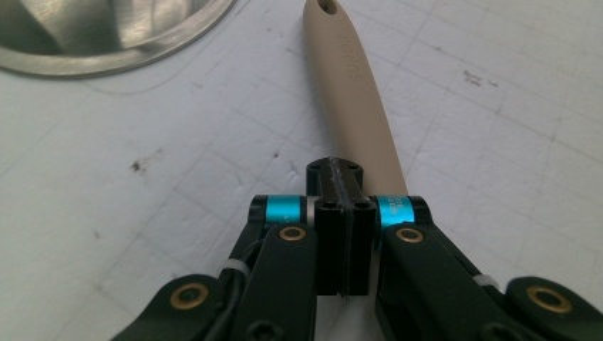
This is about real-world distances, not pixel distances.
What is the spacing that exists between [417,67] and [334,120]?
6.8cm

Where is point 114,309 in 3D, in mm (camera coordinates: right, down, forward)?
(-60, 45, 98)

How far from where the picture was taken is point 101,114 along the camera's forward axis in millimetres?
126

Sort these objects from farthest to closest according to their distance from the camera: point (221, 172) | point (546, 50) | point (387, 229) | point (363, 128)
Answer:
1. point (546, 50)
2. point (221, 172)
3. point (363, 128)
4. point (387, 229)

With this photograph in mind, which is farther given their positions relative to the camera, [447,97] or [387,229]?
[447,97]

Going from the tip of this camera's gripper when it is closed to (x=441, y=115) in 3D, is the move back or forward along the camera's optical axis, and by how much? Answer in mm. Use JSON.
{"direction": "forward", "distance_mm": 18}

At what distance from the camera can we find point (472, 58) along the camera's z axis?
14.4 centimetres

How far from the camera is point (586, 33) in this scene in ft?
0.504

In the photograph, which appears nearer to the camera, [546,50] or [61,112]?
[61,112]

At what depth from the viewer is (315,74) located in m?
0.111

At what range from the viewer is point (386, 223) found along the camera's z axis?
0.245ft

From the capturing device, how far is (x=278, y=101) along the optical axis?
131 mm

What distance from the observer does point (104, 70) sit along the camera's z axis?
5.18 inches

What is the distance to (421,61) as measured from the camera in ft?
0.467

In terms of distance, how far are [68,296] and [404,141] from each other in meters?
0.132

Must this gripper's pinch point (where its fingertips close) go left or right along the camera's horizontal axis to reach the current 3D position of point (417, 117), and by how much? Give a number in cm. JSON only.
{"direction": "right", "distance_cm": 3.9}

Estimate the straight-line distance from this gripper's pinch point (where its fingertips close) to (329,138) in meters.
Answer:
0.024

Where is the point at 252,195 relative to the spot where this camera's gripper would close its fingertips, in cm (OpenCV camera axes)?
(-2.8, 0.2, 0.1)

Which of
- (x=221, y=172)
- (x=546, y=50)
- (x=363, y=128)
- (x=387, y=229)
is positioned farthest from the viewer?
(x=546, y=50)

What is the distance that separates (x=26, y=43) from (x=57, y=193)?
2.91 inches

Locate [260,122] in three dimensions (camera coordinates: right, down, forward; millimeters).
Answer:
(-17, -20, 127)

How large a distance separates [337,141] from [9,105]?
0.136 meters

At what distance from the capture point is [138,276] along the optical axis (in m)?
0.102

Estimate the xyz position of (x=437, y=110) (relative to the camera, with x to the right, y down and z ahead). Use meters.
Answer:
(0.058, -0.026, 0.132)

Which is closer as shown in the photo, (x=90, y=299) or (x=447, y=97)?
(x=90, y=299)

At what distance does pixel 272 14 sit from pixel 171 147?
82 millimetres

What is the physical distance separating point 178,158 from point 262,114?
38 mm
